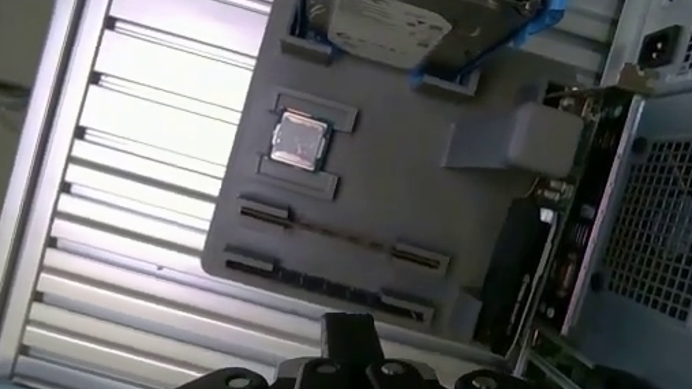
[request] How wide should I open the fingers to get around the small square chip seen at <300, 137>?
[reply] 1.4 in
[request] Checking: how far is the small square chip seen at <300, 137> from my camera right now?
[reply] 14.1 in
